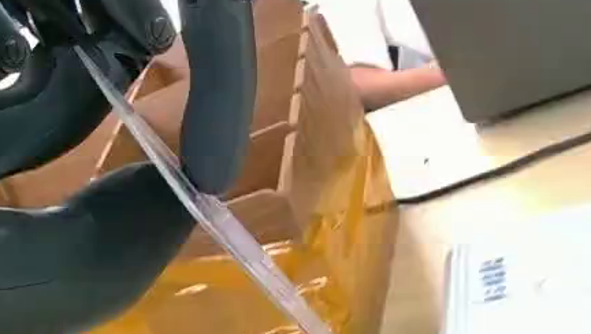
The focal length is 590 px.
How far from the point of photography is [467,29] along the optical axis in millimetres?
388

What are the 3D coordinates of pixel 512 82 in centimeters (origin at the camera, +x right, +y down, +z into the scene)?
(13.8, -5.5, 40.0)

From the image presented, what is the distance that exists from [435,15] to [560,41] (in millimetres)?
75

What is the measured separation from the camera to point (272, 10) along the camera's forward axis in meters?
0.318

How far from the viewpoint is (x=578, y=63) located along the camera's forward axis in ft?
1.273

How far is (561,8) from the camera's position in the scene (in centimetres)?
37.4

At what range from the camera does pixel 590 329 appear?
0.446 feet

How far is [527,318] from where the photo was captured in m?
0.147

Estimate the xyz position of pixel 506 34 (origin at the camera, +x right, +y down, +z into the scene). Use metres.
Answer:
(0.131, -0.084, 0.386)

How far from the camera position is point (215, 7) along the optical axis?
129 mm

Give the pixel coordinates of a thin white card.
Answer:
[222, 221]

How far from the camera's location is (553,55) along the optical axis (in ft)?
1.272
